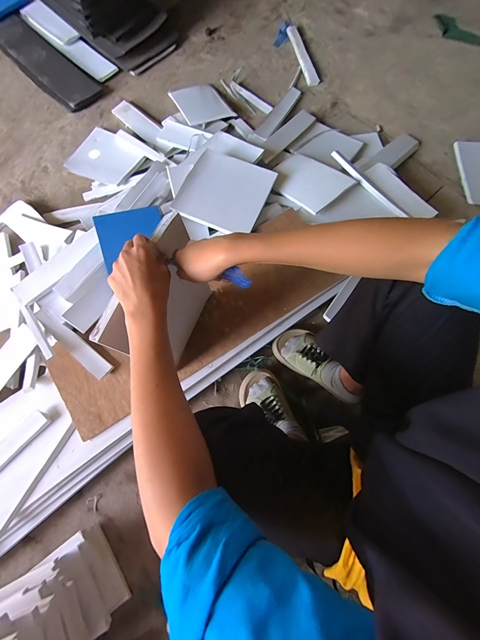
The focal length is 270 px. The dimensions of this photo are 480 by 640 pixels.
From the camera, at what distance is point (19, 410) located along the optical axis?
58.4 cm

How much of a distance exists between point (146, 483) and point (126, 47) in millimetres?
1274

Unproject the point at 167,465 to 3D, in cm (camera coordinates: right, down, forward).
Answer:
(-5.9, 12.0, 22.3)

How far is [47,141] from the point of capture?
2.924 feet

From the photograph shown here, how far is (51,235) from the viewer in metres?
0.763

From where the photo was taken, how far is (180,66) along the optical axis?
0.910m

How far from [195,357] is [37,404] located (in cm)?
35.5

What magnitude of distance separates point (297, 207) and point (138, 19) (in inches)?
32.88

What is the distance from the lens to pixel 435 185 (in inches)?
33.55

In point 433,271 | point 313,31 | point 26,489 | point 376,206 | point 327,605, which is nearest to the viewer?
point 327,605

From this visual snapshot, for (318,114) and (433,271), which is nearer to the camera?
(433,271)

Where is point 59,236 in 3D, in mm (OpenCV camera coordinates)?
(-506, -234, 762)

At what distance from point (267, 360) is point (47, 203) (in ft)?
2.664

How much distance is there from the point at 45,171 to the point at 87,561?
41.28 inches

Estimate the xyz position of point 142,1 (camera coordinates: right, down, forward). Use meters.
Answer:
(-0.306, -0.994, 0.850)

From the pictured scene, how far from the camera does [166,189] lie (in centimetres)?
73.3

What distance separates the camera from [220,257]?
31.5 centimetres

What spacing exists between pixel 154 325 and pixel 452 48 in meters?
1.489

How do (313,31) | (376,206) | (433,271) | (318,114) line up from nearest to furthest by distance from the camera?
(433,271) < (376,206) < (318,114) < (313,31)

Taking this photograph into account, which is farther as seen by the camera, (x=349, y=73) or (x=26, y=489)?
(x=349, y=73)

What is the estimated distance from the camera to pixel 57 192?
2.743ft

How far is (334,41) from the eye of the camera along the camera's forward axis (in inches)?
38.00

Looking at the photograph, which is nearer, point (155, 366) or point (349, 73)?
point (155, 366)
